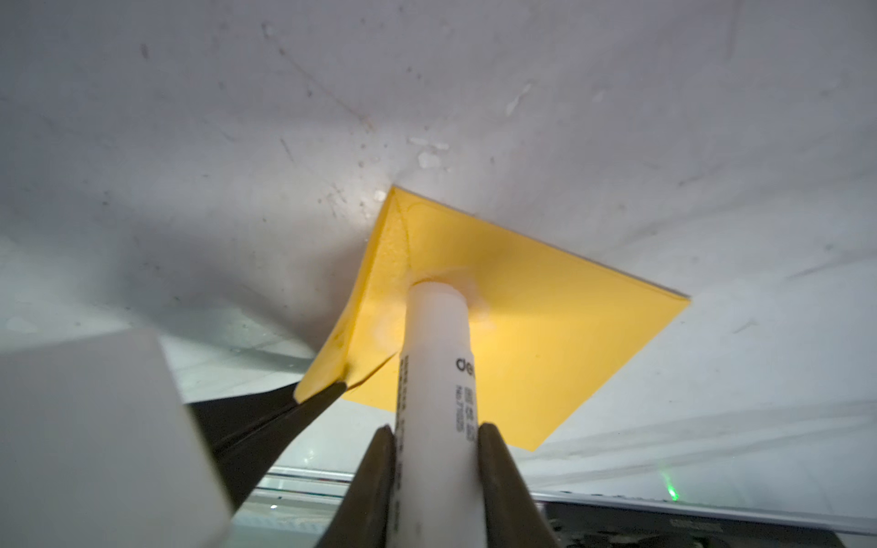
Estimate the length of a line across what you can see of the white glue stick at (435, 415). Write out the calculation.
Actual span: about 2.3 cm
Opposite edges: (397, 415), (476, 415)
Span in the image = 476 - 397 = 79 px
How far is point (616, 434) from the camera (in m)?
0.163
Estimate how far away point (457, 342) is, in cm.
9.9
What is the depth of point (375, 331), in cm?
13.1
